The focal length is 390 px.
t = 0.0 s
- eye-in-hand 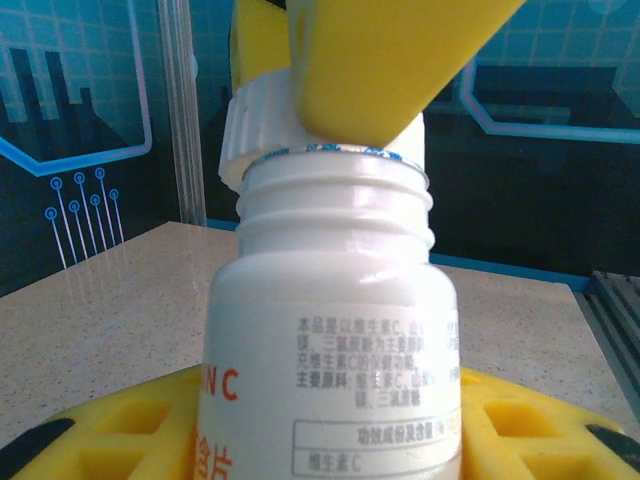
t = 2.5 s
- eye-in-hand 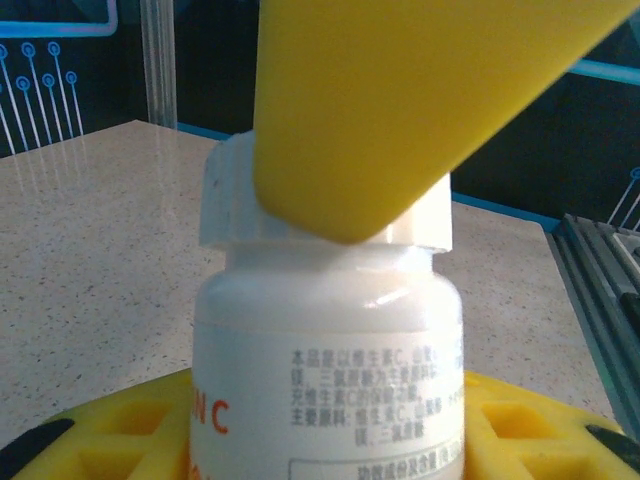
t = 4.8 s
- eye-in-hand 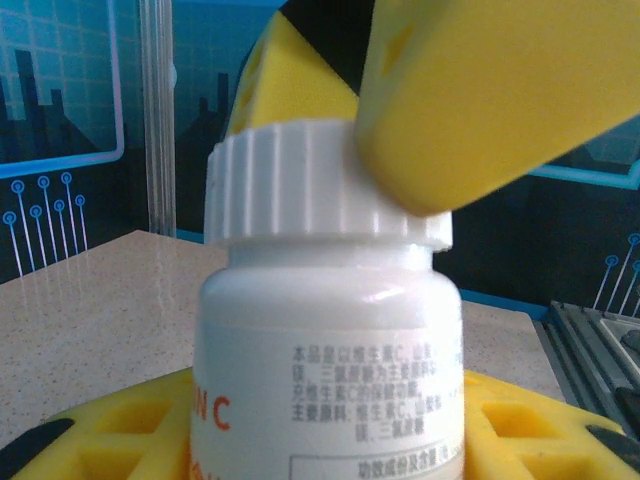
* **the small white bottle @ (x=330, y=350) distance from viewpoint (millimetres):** 48
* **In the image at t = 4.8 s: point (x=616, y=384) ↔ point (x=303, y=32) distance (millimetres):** 530
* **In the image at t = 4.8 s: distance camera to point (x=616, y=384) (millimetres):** 441
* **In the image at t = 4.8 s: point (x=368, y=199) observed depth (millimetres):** 50
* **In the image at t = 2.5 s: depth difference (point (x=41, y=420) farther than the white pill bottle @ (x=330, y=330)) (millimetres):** 171
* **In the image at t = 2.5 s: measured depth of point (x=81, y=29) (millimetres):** 559
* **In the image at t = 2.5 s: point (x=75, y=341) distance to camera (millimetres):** 274
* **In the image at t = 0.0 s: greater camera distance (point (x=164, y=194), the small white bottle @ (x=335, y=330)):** point (x=164, y=194)
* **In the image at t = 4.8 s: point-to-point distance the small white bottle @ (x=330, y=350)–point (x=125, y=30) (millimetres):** 757
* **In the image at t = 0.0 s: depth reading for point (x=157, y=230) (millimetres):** 728
